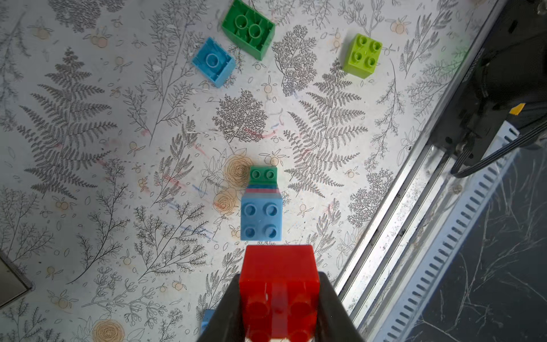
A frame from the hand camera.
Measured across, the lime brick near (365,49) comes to 3.4 centimetres.
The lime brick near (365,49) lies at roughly 21.4 centimetres from the camera.
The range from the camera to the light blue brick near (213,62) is 20.5 centimetres.
